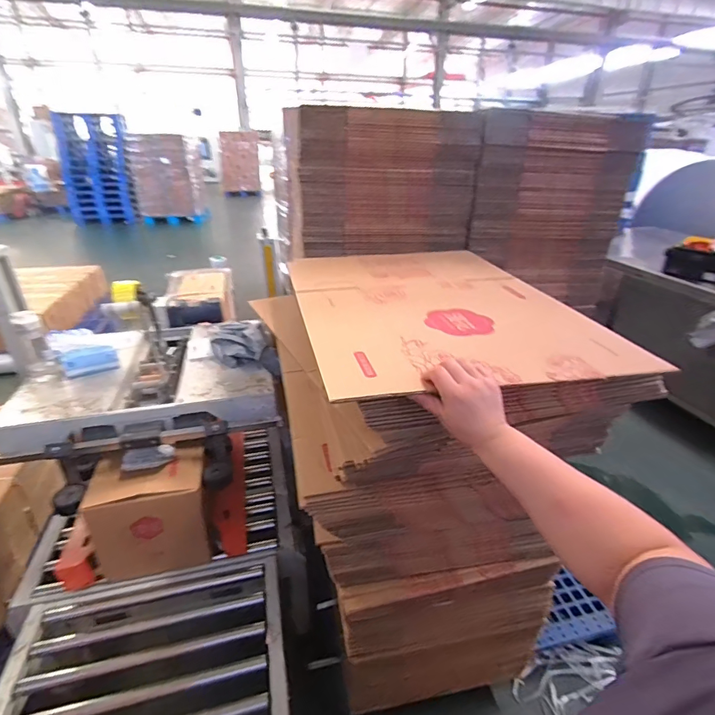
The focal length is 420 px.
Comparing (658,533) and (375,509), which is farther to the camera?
(375,509)

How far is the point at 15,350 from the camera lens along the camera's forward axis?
4.091ft

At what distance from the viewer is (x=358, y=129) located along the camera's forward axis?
116.8 centimetres

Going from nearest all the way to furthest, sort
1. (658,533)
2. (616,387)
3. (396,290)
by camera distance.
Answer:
(658,533) → (616,387) → (396,290)

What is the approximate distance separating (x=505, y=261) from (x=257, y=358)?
2.956 ft

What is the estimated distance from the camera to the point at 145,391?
1246 mm

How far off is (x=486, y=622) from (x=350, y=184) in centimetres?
125.8

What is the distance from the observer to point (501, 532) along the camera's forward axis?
0.920m

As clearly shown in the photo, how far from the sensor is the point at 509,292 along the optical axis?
3.028ft

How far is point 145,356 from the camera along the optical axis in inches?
52.41

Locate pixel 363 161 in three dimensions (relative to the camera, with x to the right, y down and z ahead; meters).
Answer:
(0.018, -0.575, 1.221)

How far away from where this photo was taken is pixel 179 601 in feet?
3.882

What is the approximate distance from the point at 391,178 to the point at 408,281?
1.544ft

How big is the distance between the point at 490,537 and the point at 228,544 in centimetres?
73.4

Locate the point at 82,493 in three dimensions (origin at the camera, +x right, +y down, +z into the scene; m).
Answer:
(-0.672, 0.333, 1.016)

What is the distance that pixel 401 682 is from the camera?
1.298 meters

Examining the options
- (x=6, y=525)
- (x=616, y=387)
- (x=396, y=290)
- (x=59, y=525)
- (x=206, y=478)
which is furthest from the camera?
(x=6, y=525)

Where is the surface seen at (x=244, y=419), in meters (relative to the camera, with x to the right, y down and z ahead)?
(-0.315, 0.172, 1.164)

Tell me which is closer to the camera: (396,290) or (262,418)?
(396,290)

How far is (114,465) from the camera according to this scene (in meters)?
1.113

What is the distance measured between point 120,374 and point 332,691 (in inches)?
49.56

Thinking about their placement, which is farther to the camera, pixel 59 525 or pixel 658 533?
pixel 59 525

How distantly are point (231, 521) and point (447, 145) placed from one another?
49.81 inches
